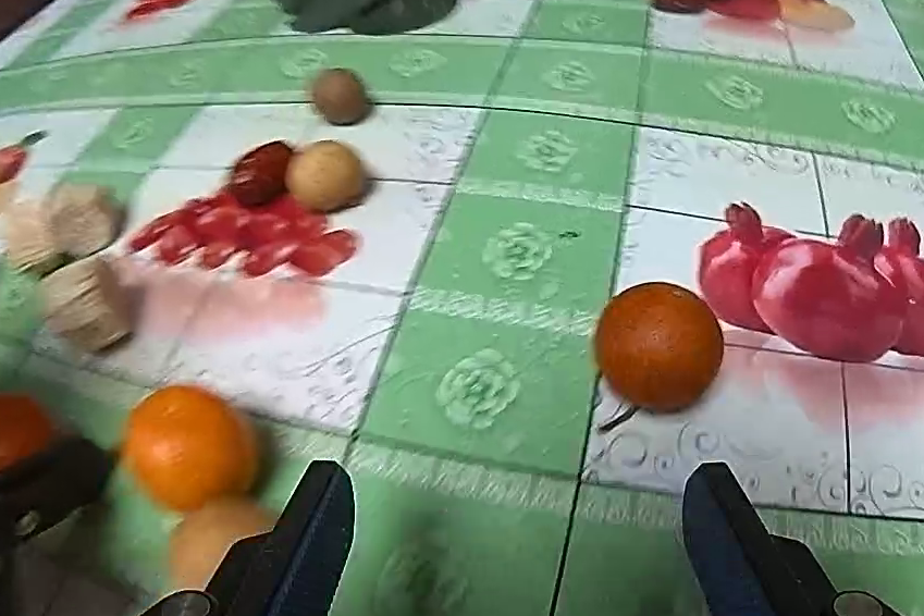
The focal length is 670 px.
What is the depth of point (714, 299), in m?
0.187
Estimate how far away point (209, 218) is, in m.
0.227
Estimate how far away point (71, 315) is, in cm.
17.3
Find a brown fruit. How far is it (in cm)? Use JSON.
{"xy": [260, 174], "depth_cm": 22.0}
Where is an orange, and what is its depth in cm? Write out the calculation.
Location: (660, 341)
Edge pixels: (600, 317), (716, 375)
Apparent span = √((716 - 600)² + (375 - 317)²) = 130 px
Actual span ≈ 3.0 cm
Distance = focal length × actual span / apparent span = 670 × 3.0 / 130 = 15.5 cm
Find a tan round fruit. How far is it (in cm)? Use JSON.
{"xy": [200, 542], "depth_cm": 12.7}
